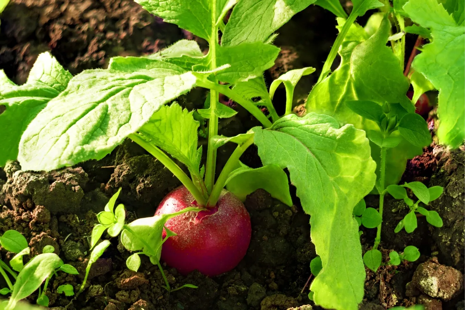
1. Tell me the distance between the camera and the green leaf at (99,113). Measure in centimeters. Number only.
20.9
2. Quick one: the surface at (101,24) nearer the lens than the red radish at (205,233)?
Nope.
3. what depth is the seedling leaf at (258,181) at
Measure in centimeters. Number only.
27.3
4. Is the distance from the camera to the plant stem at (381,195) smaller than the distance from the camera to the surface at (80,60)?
Yep.
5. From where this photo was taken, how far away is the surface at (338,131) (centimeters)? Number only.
22.8
